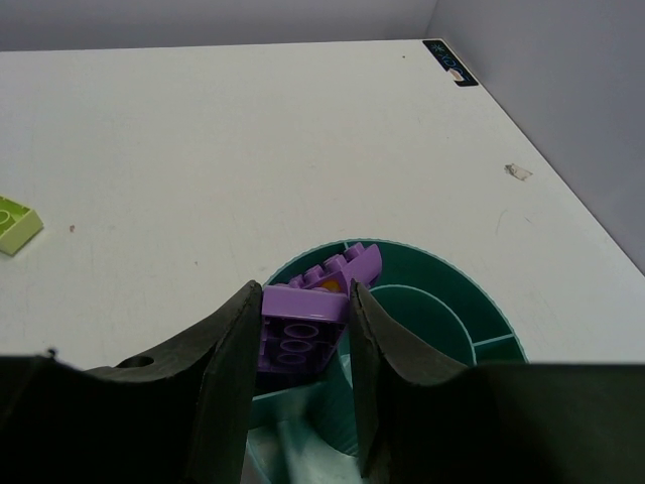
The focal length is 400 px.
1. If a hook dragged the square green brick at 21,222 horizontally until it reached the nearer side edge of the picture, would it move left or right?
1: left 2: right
1
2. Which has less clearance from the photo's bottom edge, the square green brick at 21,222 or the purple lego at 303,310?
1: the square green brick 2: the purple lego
2
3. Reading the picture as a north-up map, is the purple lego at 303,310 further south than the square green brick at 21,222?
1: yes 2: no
1
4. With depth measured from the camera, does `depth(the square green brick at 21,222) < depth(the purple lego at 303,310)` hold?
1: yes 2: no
2
